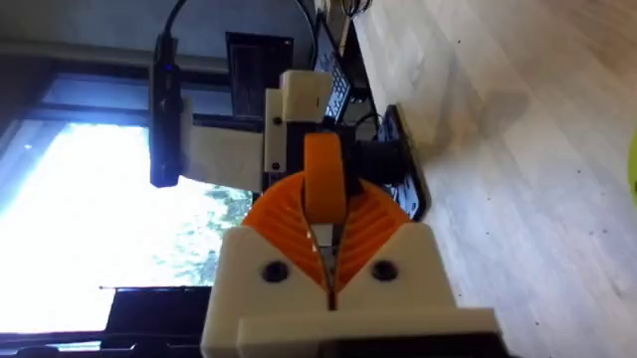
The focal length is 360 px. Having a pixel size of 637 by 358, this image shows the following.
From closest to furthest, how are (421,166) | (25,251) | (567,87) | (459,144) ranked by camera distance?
(567,87), (459,144), (421,166), (25,251)

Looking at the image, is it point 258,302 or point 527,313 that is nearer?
point 258,302

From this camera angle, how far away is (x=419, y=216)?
1.512ft

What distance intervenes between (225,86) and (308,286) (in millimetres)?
3209

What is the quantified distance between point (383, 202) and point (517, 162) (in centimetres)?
17.7

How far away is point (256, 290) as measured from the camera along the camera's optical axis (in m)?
0.13

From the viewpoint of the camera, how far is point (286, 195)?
0.578 ft

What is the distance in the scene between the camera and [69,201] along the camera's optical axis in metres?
2.59

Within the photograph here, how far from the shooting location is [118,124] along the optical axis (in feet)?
9.21

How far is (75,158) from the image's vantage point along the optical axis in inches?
107.41

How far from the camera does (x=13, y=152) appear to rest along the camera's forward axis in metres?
2.60

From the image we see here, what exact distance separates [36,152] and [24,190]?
0.995ft

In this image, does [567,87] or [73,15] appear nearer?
[567,87]

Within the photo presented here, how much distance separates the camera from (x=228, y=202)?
2904 mm

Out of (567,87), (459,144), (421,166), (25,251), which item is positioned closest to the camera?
(567,87)

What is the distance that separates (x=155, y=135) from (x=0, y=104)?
3.15 m

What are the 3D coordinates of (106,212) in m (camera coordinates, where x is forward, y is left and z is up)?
(2.626, 1.559, -0.277)

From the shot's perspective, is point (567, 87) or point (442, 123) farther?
point (442, 123)

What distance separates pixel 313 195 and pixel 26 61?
3.62 metres

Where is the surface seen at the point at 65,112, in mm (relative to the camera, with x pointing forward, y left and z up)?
(2729, 1935, 461)

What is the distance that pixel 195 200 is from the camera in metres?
2.84

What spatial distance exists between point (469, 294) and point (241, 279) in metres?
0.28

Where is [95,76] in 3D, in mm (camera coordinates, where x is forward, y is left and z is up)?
(2903, 1820, 785)
